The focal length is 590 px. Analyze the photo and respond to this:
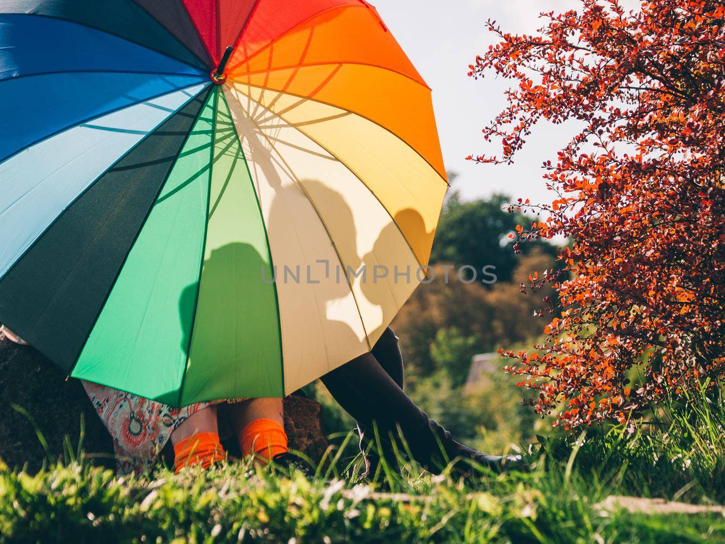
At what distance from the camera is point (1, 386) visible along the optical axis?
2.73 m

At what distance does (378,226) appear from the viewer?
2.79 m

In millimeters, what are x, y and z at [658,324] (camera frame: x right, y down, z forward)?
(1460, 260, 2900)

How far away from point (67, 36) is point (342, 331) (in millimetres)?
1588

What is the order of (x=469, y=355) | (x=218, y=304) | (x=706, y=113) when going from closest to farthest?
1. (x=218, y=304)
2. (x=706, y=113)
3. (x=469, y=355)

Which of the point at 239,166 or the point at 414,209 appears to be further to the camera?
the point at 414,209

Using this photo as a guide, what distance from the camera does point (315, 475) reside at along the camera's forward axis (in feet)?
6.49

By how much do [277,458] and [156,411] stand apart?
0.54m

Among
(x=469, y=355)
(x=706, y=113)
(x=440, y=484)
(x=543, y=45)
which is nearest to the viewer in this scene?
(x=440, y=484)

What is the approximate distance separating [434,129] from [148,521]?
2.27 meters

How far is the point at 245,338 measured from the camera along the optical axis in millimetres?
2372

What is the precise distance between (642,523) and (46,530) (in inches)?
65.6

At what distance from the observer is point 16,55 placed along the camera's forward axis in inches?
91.1

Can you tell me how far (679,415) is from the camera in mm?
2907

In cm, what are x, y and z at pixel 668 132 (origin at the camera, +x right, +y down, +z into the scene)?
(157, -72, 302)

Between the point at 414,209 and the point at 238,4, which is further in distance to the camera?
the point at 414,209

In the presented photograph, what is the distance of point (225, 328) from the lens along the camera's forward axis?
2.35m

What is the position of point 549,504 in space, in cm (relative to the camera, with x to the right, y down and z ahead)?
(54, 67, 171)

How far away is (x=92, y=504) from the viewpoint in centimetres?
176

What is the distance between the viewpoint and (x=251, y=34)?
244 centimetres

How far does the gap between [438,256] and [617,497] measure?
56878 mm

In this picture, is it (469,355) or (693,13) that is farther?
(469,355)

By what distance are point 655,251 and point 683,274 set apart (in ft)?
0.80
